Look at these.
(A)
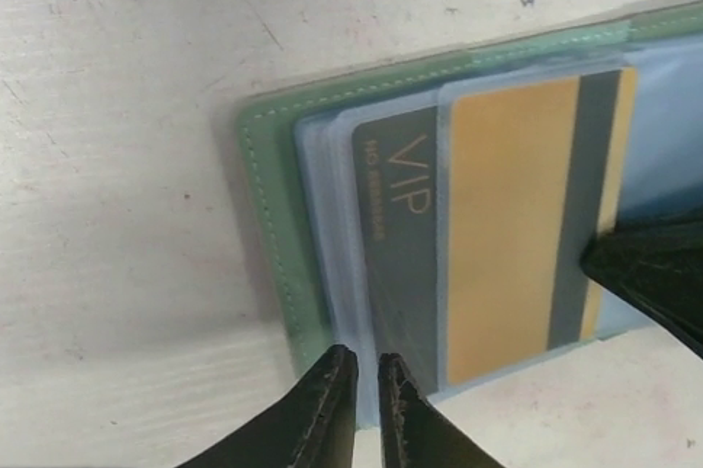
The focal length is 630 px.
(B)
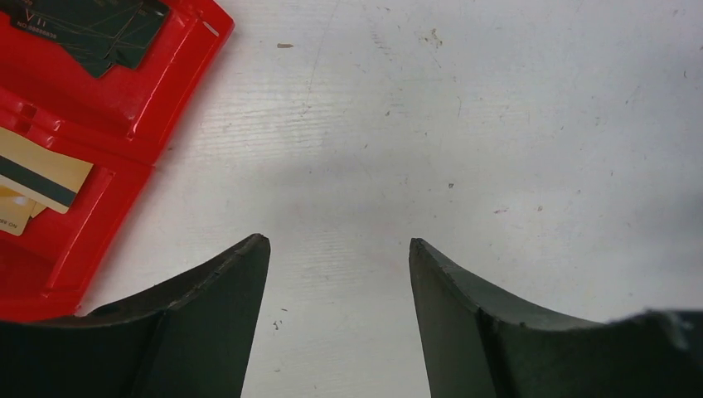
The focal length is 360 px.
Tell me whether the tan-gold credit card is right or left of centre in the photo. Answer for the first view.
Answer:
right
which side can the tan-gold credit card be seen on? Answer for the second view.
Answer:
left
